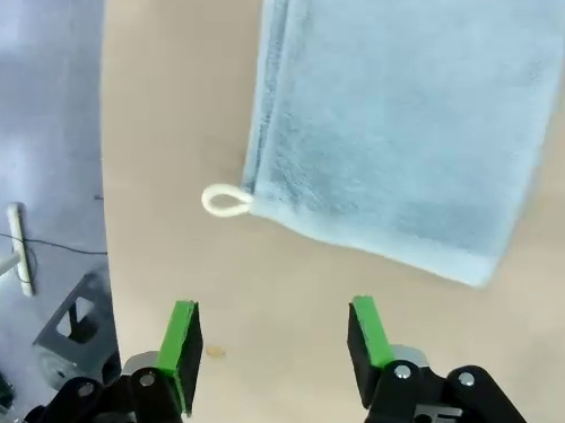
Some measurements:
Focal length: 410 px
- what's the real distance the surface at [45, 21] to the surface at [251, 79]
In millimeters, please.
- About 1385 mm.
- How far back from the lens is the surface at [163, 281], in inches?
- About 12.5 in.
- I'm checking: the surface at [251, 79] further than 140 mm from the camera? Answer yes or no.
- Yes.
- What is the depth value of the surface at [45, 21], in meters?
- About 1.177 m.
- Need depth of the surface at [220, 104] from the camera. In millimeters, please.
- About 246 mm.
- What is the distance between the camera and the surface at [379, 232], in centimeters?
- About 25.8 cm.
